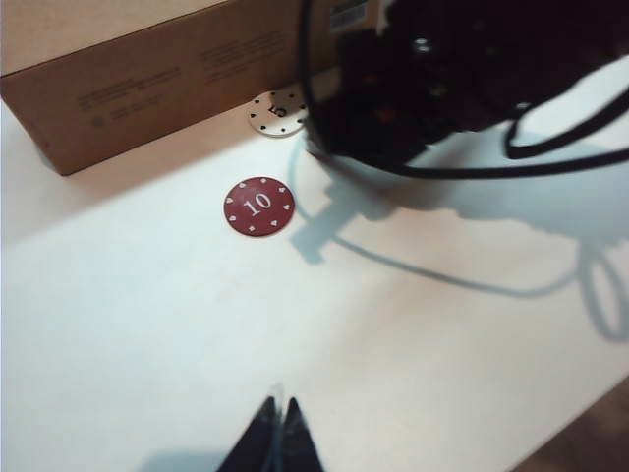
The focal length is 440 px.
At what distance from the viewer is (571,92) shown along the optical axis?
0.29 m

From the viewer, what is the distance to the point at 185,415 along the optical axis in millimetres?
192

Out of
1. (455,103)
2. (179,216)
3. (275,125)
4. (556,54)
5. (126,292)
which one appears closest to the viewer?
(556,54)

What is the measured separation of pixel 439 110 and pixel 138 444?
186 millimetres

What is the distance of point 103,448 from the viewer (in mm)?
186

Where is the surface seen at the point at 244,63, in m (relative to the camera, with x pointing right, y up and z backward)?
(-0.046, 0.103, -0.264)

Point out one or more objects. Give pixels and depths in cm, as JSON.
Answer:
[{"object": "dark red chip", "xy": [258, 205], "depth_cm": 24.5}]

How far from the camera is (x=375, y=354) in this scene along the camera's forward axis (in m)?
0.21

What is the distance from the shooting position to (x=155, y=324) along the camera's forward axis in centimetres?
21.3

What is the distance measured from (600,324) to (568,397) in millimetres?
41

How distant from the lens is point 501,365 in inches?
8.03

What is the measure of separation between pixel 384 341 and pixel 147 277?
12.1 centimetres

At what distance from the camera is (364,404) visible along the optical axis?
195mm

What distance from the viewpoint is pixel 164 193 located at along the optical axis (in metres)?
0.25

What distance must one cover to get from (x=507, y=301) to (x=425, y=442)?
0.259 ft

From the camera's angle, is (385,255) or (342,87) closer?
(342,87)

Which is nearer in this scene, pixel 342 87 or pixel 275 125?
pixel 342 87

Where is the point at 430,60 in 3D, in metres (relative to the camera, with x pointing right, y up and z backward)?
(0.041, 0.067, -0.171)
